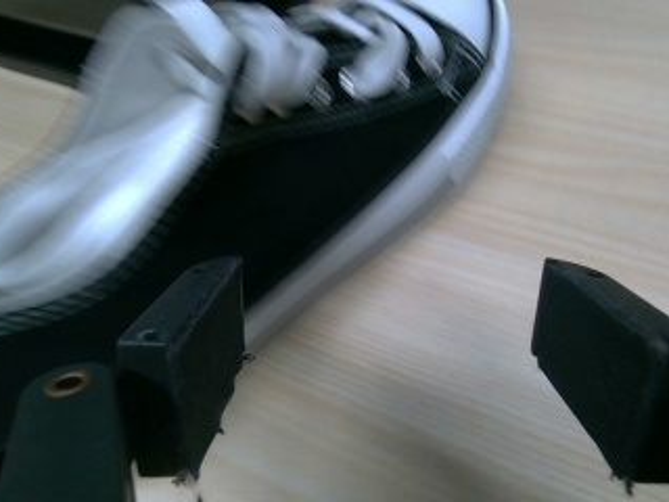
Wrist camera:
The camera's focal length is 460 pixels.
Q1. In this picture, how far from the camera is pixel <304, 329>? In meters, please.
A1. 0.161m.

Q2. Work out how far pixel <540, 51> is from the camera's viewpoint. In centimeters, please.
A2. 22.5cm.

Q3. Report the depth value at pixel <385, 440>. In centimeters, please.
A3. 13.9cm.

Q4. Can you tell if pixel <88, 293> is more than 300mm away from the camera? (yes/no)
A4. No.

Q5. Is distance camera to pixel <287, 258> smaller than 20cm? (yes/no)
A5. Yes.

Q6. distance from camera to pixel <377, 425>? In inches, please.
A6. 5.6in.

